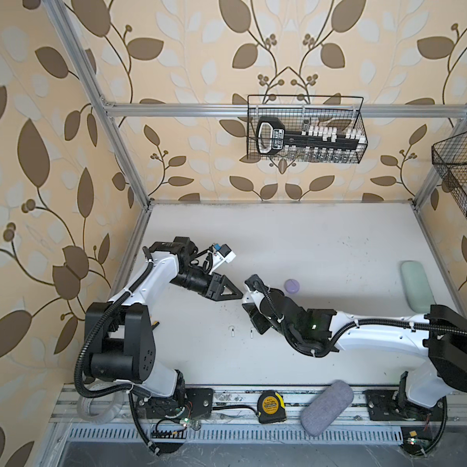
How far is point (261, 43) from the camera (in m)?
0.805
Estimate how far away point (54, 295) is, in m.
0.754
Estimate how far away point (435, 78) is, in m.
0.869
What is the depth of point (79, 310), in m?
0.856
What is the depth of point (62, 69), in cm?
79.5
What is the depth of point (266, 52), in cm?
82.1
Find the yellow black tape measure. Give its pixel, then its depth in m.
(271, 404), 0.727 m
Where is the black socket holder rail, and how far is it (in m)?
(272, 136), 0.845 m
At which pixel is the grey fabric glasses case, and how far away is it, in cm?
(333, 401), 72.4 cm
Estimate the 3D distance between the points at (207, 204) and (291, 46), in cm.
66.3
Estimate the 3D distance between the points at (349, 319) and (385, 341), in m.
0.082
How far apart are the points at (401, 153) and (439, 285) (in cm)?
49.5
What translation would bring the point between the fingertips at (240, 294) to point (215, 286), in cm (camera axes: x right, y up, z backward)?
-5.8, 3.6, 6.9
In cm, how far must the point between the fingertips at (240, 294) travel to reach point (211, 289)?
10.5
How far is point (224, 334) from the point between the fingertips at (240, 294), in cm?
18.4
